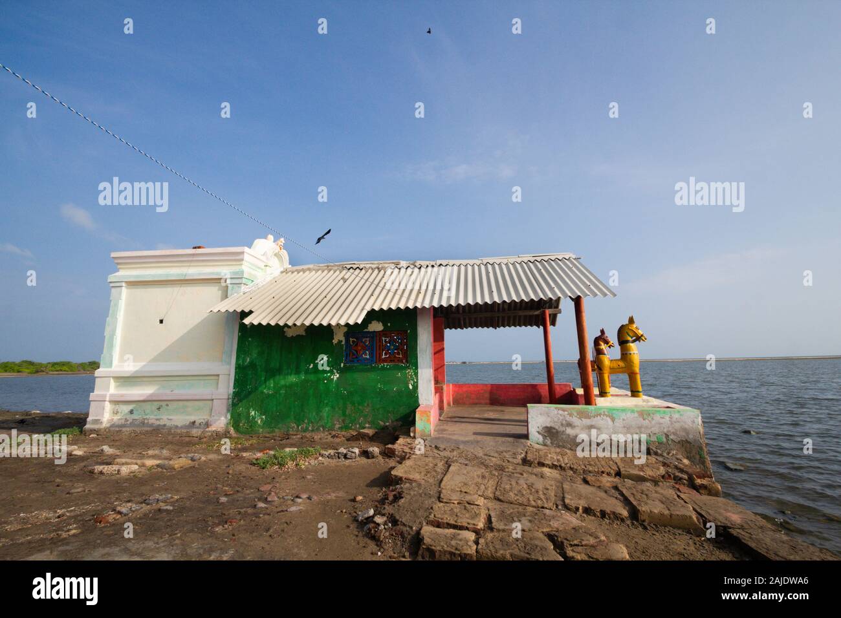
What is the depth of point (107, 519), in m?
3.954
